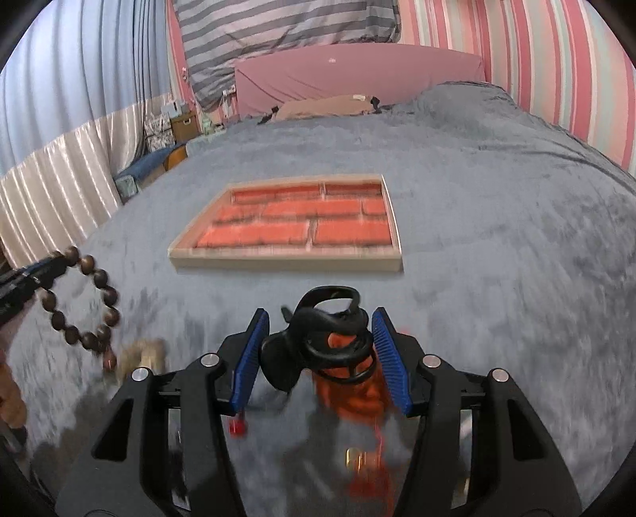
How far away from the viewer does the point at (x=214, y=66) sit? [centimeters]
148.1 centimetres
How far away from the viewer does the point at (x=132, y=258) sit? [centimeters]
38.7 centimetres
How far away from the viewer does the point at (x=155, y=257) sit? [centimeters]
37.8 centimetres
